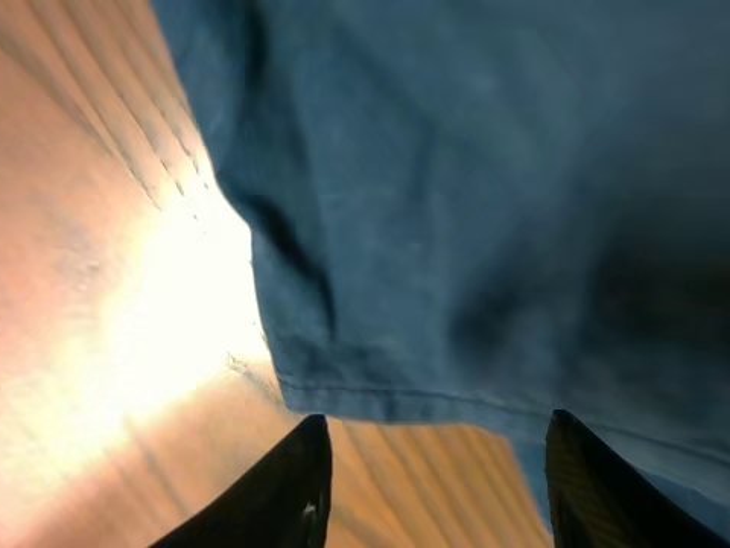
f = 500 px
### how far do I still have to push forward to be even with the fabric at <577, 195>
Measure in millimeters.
About 42 millimeters.

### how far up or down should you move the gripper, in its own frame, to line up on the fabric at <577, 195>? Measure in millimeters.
39 millimeters up.

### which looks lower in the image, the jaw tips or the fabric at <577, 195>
The jaw tips.

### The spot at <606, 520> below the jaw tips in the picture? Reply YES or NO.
YES.

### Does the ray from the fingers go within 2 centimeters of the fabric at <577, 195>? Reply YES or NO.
NO.

